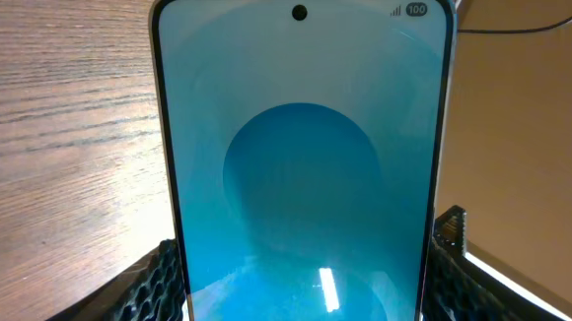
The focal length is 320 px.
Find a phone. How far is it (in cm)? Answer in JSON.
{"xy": [301, 68], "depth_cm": 7.7}
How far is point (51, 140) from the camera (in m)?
0.148
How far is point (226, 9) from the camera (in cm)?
7.5
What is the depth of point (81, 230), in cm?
18.3
